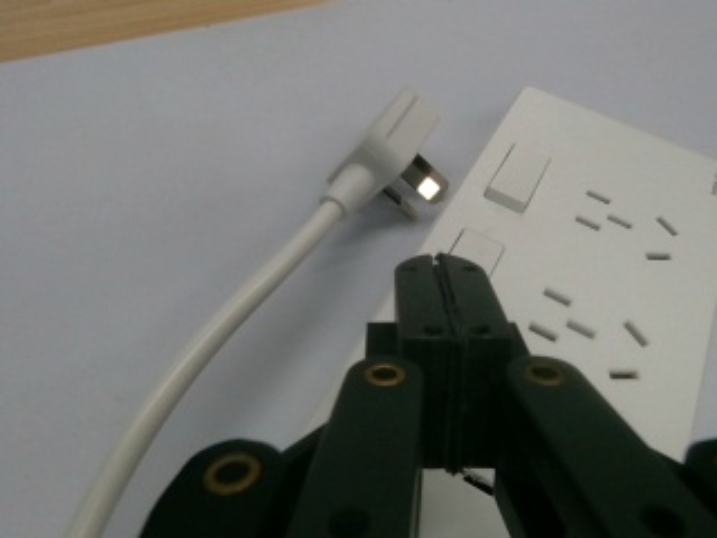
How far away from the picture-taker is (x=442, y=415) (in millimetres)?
79

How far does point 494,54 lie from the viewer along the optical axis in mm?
237

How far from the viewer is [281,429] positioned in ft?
0.461

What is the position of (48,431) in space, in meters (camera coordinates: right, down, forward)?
(-0.086, 0.045, 0.139)

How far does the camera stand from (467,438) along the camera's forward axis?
7.8 centimetres

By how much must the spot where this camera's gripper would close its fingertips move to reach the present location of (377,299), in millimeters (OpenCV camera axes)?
(-10, 3, 51)

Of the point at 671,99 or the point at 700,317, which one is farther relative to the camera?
the point at 671,99

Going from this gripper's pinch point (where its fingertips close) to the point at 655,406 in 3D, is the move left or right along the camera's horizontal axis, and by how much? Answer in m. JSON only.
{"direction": "right", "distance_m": 0.061}

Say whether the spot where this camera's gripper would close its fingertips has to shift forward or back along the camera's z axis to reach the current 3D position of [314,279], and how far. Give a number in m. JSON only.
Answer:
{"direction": "forward", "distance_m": 0.054}

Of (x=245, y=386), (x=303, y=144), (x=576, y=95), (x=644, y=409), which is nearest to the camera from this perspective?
(x=644, y=409)

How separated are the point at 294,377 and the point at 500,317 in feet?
0.274

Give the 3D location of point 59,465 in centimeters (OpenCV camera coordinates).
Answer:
(-8.0, 5.3, 13.5)

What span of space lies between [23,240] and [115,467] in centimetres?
10.2

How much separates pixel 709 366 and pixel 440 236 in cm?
10.0

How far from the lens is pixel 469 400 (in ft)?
0.253

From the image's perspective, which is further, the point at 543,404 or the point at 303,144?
the point at 303,144

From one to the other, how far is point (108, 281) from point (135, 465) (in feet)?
0.242

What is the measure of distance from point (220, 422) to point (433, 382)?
0.281 ft

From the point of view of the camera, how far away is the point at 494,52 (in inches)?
9.35

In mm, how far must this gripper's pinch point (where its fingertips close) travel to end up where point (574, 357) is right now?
47

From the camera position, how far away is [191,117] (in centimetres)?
20.7

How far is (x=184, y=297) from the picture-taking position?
162mm

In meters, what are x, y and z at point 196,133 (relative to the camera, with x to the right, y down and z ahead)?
(-0.066, -0.055, 0.202)

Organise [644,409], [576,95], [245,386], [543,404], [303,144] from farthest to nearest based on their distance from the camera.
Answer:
[576,95] > [303,144] > [245,386] > [644,409] > [543,404]

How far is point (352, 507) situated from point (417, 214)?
0.140 m

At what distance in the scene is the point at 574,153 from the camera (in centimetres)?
16.8

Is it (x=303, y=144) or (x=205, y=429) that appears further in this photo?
(x=303, y=144)
